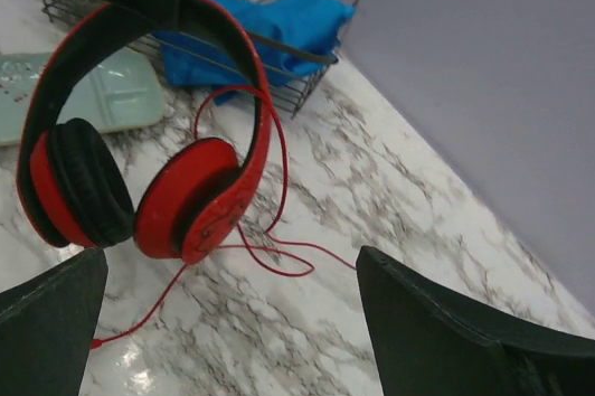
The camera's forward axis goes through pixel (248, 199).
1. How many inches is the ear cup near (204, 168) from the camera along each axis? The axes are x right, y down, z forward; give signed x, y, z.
(-0.9, -0.7, 9.5)
